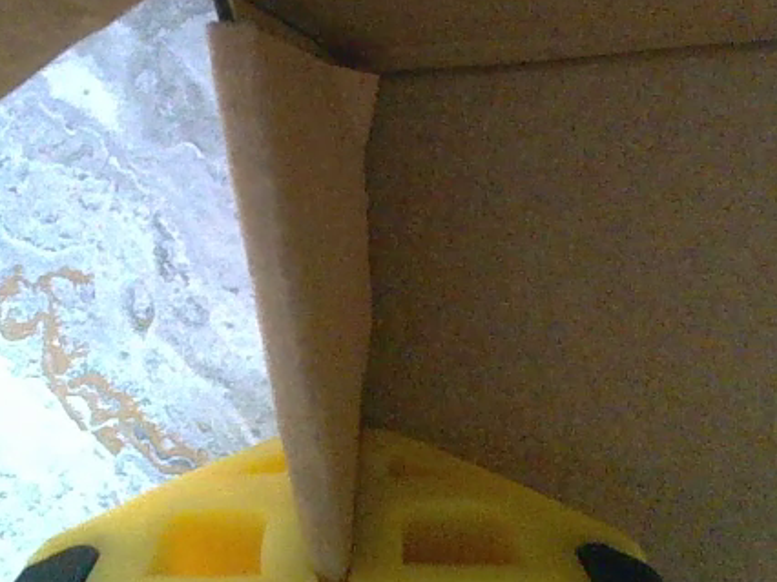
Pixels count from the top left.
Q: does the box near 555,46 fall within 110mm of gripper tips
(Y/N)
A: Y
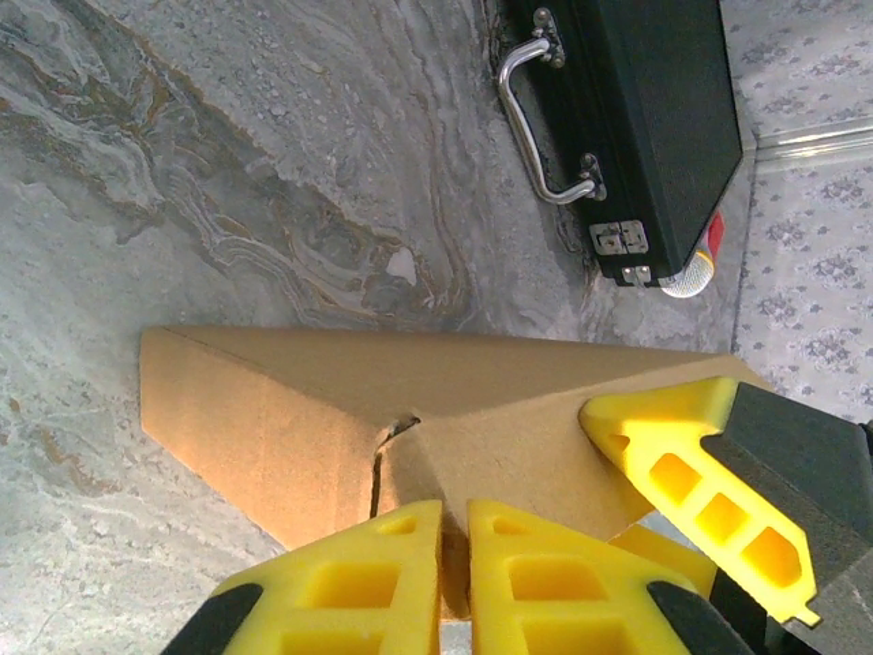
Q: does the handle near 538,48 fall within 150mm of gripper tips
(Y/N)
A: N
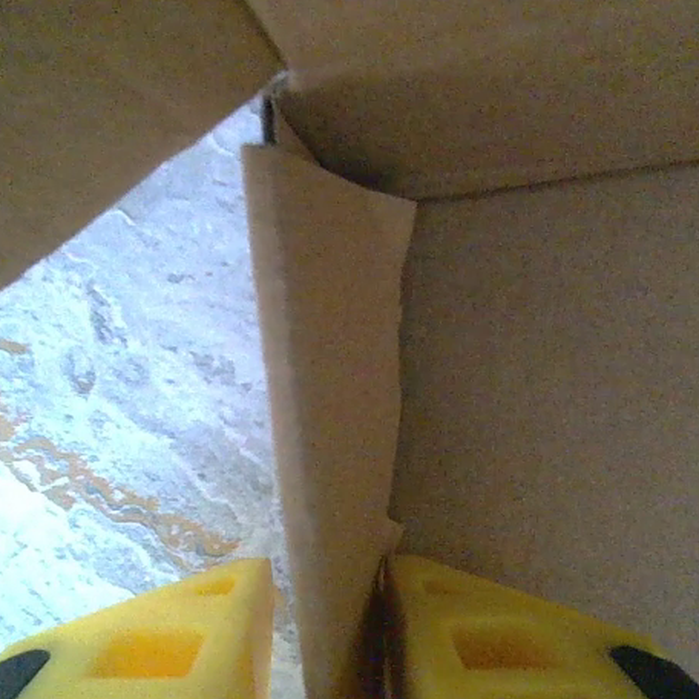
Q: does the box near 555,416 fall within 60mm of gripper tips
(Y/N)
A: Y
